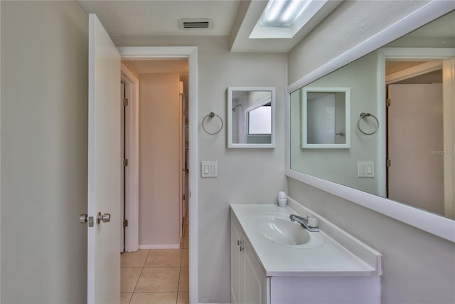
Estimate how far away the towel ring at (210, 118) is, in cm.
166.7
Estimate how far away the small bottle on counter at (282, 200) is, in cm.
166.2
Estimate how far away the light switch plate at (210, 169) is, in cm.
167.6
